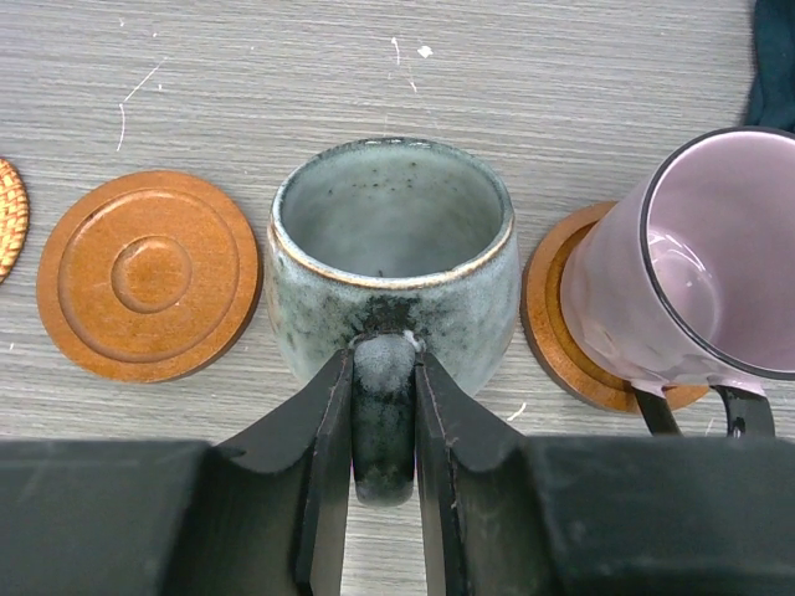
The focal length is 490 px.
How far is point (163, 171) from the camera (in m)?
0.252
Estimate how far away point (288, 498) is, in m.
0.062
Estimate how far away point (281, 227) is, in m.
0.143
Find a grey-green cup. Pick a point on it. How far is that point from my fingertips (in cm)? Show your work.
Where the fingertips would meet: at (383, 362), depth ≈ 14.9 cm
Grey-green cup: at (391, 237), depth ≈ 18.1 cm
Forward = object depth - fingertip depth = 18.1 - 14.9 = 3.2 cm
Right of the fingertips ≈ 0.3 cm
Down from the fingertips ≈ -4.2 cm
Total distance = √(forward² + right² + down²) = √(3.2² + 0.3² + (-4.2)²) = 5.3 cm
